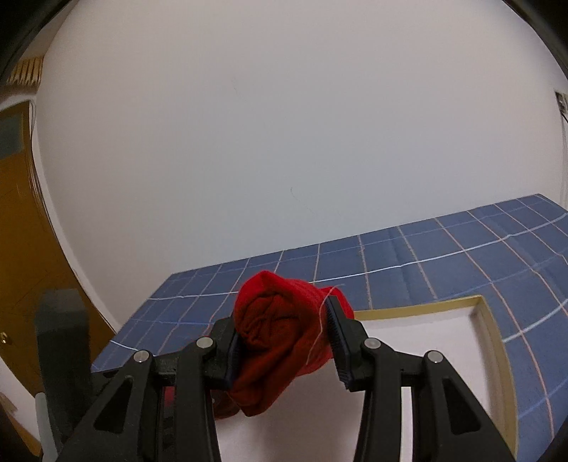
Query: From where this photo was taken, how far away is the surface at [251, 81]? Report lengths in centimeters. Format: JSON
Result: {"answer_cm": 32.8}
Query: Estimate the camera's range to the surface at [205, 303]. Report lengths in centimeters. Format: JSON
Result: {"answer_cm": 44.6}
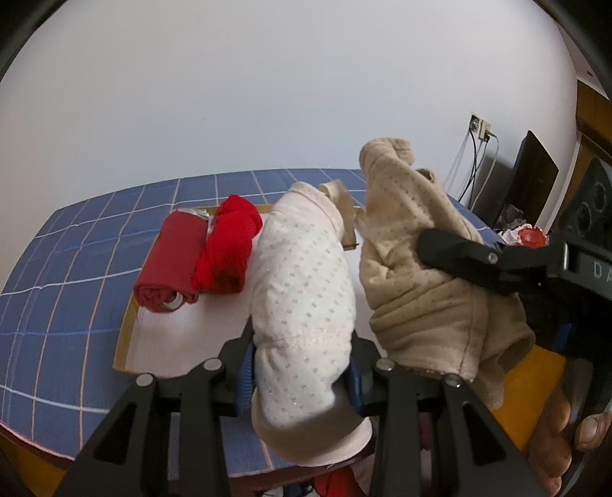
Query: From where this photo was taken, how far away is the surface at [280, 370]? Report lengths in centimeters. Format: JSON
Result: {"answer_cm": 8.1}
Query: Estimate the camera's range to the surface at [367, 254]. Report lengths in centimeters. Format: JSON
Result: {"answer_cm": 12.2}
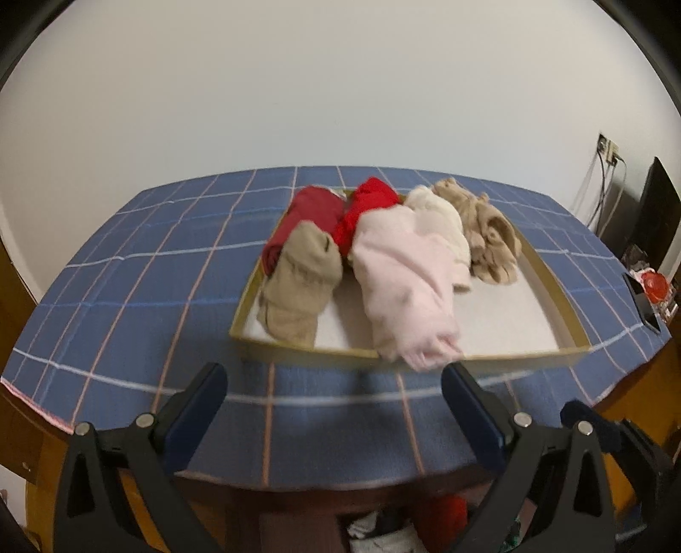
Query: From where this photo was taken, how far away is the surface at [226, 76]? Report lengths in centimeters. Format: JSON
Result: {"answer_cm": 37.3}
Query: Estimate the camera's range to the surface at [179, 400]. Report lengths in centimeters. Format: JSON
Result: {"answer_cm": 7.2}
